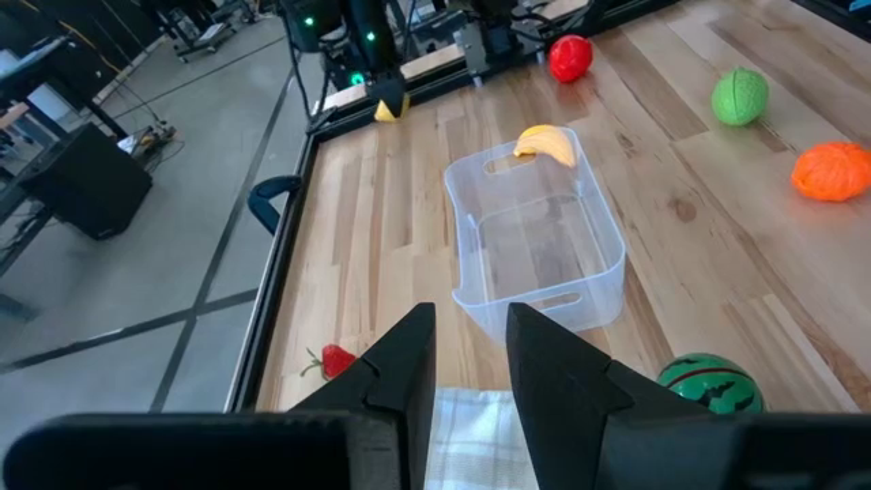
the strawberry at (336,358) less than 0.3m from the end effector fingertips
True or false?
False
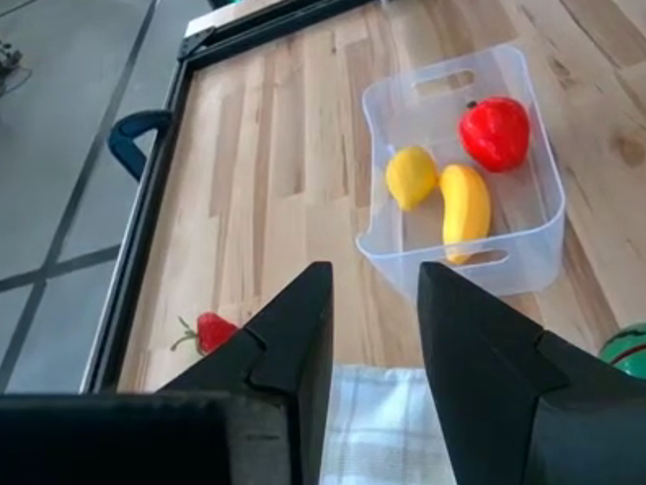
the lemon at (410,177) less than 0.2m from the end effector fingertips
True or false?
False
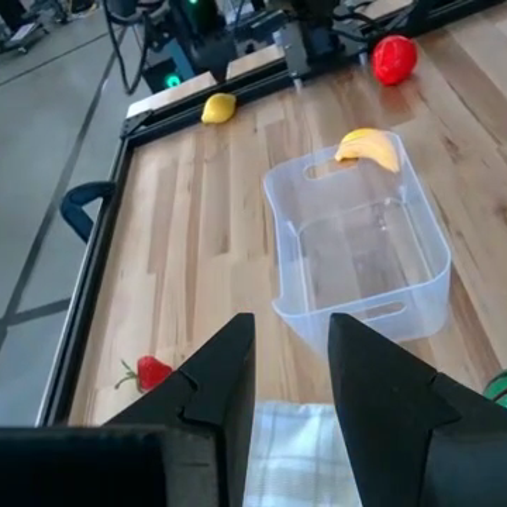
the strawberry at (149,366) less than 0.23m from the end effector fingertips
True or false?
False
